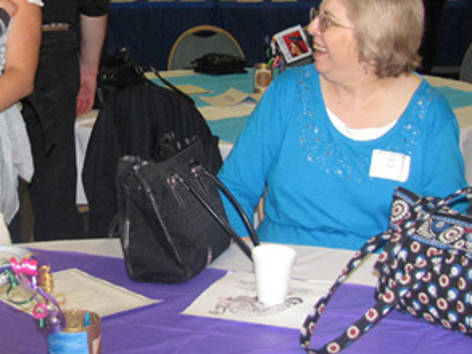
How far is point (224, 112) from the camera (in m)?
3.594
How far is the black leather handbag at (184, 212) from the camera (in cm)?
175.1
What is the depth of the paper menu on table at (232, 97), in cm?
385.9
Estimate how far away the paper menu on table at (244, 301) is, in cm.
162.8
